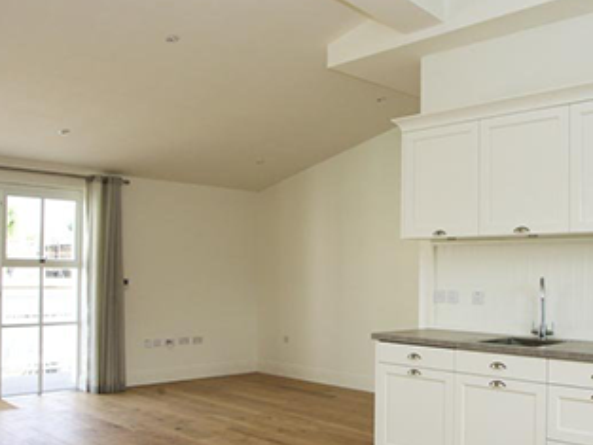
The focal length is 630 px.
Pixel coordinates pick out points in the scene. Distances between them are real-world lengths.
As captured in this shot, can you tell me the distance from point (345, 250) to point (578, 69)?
13.6ft

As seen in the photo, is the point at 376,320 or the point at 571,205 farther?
the point at 376,320

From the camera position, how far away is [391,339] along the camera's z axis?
4.00 metres

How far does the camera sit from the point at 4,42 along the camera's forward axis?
178 inches

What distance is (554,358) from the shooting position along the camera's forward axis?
125 inches

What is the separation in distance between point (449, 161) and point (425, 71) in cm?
86

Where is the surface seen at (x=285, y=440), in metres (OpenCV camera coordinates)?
(-0.08, 1.75, 4.99)

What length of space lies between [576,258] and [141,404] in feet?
15.2

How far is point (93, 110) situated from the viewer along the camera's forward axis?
5802 mm

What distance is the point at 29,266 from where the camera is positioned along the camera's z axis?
7159 mm

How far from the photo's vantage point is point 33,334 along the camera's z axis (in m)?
7.18

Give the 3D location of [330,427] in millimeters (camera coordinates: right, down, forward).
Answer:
(306, 1784, 5401)

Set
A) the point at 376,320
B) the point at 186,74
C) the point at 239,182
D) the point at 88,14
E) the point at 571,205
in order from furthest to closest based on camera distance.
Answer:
the point at 239,182
the point at 376,320
the point at 186,74
the point at 88,14
the point at 571,205

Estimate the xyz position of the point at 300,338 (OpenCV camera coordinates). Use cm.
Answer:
(7, 149, 805)

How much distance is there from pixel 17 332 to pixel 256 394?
2.64m

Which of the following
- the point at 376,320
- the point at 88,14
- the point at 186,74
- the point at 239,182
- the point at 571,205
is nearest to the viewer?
the point at 571,205

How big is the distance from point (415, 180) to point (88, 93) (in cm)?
290

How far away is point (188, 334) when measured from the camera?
320 inches

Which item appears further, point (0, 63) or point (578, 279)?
point (0, 63)

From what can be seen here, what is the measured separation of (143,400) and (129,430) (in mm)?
1353

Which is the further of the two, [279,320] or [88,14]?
[279,320]

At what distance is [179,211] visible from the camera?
26.7 feet

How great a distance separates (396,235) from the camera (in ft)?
22.5
